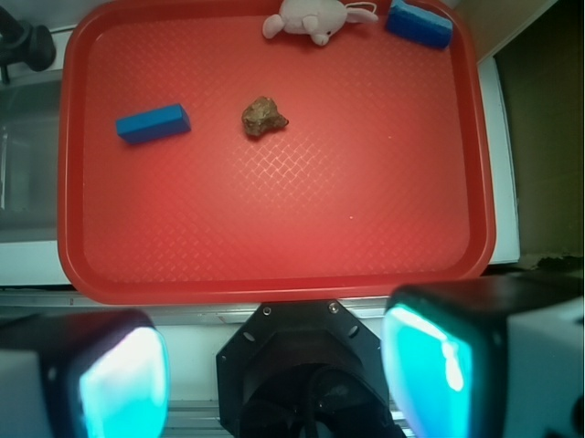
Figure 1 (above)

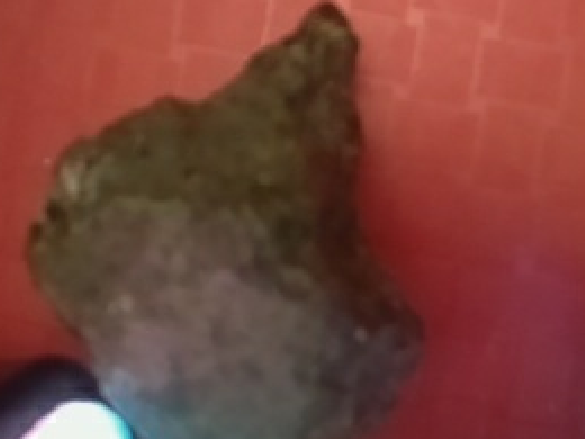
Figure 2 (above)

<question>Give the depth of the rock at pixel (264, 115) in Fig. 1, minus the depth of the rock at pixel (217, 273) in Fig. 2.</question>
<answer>0.210 m.</answer>
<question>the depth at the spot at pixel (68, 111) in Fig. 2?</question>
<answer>0.085 m.</answer>
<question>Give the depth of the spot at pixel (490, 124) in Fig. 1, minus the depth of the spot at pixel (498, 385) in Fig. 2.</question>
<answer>0.213 m.</answer>
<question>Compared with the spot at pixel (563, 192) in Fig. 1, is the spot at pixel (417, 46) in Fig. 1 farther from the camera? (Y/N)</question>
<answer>Y.</answer>
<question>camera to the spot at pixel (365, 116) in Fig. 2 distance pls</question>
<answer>0.081 m.</answer>
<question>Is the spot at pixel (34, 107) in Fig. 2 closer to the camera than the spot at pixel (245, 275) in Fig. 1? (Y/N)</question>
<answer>Y.</answer>
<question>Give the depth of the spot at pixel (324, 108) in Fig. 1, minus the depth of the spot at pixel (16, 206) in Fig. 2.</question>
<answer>0.203 m.</answer>
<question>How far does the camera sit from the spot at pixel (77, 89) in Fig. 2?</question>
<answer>0.085 m.</answer>
